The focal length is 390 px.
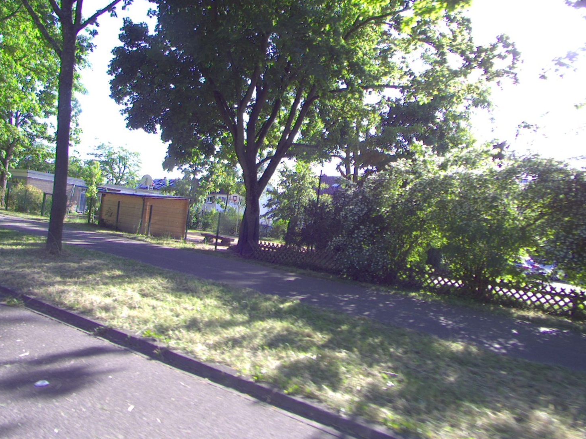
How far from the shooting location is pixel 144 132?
54.8ft

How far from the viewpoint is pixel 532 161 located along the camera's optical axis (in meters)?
9.70

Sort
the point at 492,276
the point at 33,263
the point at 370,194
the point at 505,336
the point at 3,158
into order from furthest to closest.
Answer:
the point at 3,158
the point at 370,194
the point at 492,276
the point at 33,263
the point at 505,336

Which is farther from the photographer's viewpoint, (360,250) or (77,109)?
(77,109)

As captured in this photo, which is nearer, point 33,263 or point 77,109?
point 33,263

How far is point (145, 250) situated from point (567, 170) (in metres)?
11.9

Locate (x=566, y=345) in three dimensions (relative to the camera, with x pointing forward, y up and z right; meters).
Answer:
(7.00, -2.07, 4.66)

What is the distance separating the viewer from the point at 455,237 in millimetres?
10700

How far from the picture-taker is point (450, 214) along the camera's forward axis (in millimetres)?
11140

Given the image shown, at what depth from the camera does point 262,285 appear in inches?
353

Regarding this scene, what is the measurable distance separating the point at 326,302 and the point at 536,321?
15.2 ft

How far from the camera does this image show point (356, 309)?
305 inches

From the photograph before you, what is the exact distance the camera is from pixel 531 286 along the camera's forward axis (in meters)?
9.86

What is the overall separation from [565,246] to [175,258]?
32.4 ft

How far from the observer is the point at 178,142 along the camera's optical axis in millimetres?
18056

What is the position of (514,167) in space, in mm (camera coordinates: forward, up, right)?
(9795, 1198, 5268)

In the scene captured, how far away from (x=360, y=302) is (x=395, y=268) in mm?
3783

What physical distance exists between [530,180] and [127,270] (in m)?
10.1

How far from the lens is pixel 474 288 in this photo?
36.6 ft

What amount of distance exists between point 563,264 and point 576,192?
163 cm

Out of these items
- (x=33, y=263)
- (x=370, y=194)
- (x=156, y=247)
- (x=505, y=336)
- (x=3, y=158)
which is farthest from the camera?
(x=3, y=158)

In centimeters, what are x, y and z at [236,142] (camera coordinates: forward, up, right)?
(1634, 309, -237)

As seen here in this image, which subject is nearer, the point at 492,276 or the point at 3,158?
the point at 492,276
